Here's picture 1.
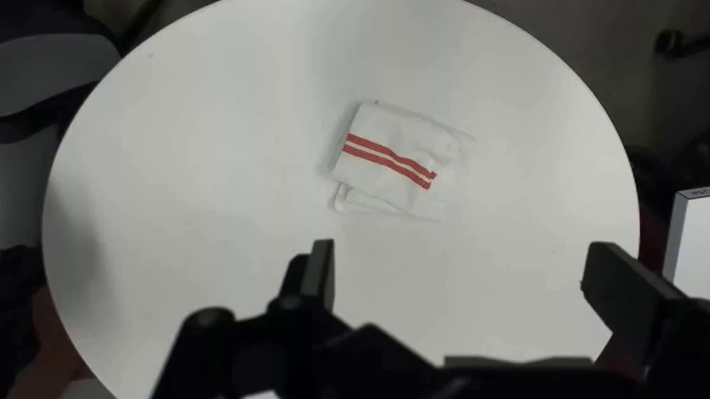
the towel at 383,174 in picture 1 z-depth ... 619 mm
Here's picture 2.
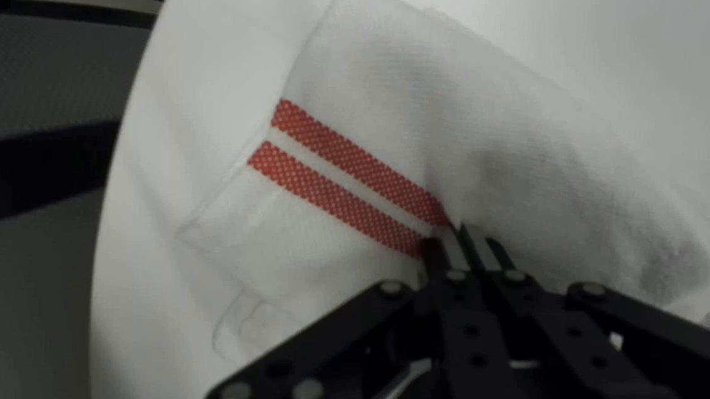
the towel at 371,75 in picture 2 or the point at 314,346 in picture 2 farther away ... the towel at 371,75 in picture 2
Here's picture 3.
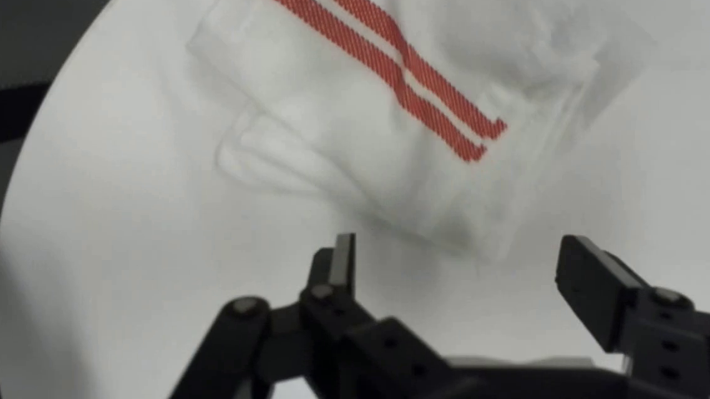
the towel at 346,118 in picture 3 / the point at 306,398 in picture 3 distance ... 203 mm
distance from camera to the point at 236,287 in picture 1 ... 719 mm
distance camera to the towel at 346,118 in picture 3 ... 248 mm
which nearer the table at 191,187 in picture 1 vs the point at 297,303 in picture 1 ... the point at 297,303 in picture 1
